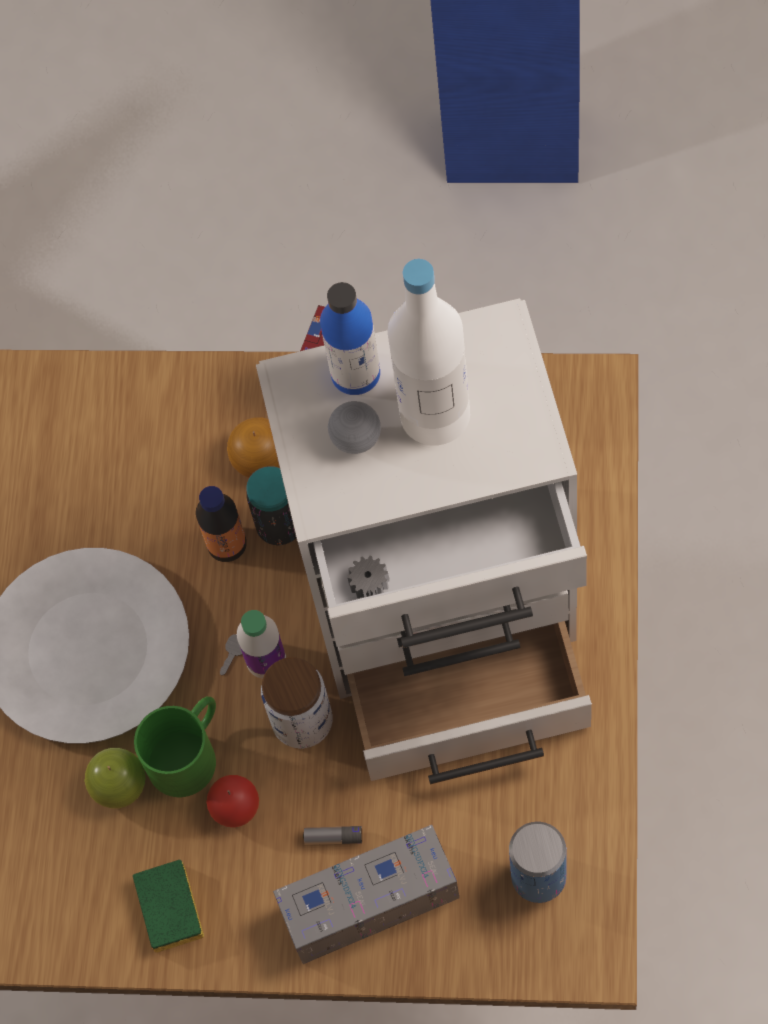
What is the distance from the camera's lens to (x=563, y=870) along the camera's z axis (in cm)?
268.9

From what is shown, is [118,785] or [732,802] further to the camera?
[732,802]

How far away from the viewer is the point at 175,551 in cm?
298.6

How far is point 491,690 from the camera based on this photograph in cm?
286.2

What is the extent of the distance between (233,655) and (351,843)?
29.3 centimetres

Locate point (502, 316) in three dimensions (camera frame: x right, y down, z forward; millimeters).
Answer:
(130, -215, 2539)

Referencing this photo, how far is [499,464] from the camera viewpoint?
2.465 m

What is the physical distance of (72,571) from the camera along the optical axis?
2970 millimetres

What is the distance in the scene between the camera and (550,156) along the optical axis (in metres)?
3.998

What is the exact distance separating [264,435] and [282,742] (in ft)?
1.304

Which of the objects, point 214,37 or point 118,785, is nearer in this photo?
point 118,785

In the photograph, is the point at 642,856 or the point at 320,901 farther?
the point at 642,856

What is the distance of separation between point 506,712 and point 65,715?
0.552m

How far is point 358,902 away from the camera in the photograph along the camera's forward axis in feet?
8.847

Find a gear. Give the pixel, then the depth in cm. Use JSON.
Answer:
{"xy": [368, 577], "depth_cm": 251.7}

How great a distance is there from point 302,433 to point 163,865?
24.13 inches

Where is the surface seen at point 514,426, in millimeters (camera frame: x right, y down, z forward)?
(140, -92, 2482)

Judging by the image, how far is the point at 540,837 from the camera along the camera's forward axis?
266.6 centimetres
